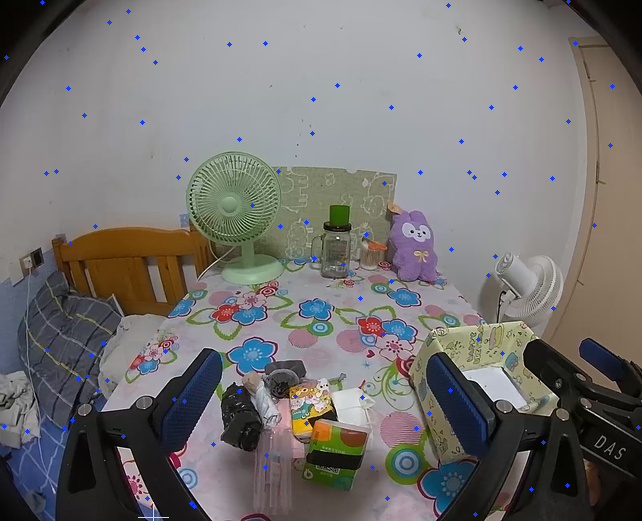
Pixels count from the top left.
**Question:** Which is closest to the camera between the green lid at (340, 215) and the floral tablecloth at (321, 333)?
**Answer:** The floral tablecloth

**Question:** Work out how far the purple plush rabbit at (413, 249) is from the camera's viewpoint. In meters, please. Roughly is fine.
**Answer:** 0.65 m

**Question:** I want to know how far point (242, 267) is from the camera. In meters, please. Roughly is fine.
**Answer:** 0.64 m

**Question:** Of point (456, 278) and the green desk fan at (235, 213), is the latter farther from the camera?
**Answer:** No

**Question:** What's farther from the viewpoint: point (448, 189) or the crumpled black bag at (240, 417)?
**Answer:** Point (448, 189)

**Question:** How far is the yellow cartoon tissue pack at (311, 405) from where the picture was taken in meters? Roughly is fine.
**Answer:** 0.26 m

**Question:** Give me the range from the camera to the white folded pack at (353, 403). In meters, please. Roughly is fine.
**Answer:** 0.28 m

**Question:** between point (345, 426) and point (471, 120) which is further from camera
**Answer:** Point (471, 120)

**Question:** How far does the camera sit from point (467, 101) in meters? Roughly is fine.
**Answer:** 0.55 m

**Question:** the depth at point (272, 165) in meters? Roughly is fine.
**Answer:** 0.65 m

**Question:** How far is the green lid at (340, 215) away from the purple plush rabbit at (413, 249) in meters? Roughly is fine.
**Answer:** 0.23 m

